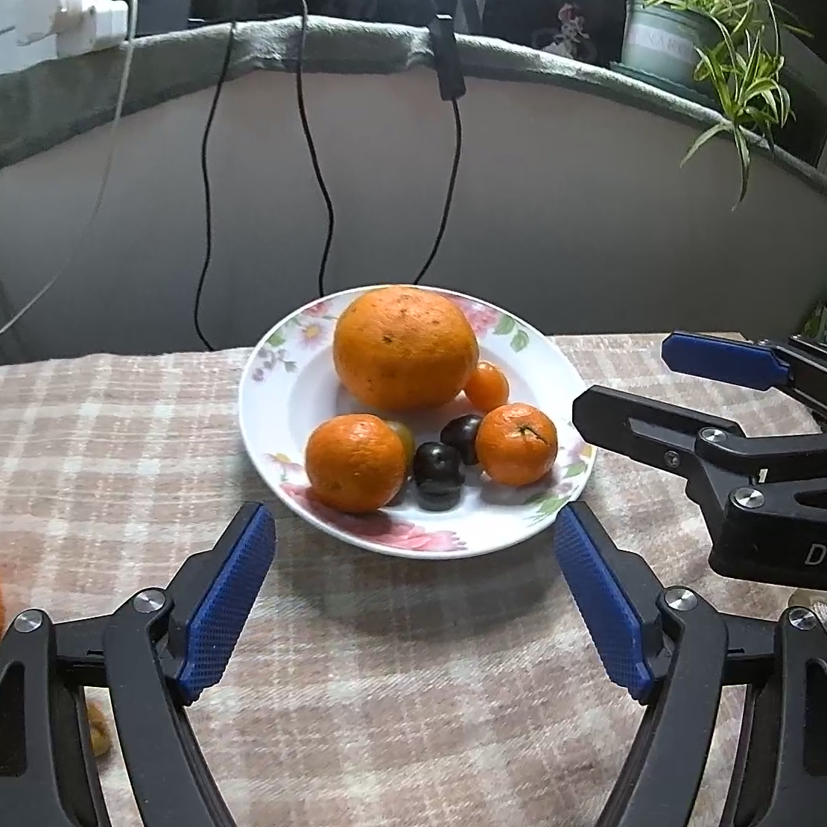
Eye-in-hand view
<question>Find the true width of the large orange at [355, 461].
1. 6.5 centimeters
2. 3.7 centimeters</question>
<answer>2</answer>
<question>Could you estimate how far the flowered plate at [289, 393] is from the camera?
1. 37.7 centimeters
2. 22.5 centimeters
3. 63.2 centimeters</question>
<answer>2</answer>
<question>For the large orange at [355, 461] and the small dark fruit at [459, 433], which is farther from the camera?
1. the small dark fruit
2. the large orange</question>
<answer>1</answer>
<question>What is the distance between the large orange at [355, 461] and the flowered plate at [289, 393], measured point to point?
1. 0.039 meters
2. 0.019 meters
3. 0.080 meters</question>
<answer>3</answer>
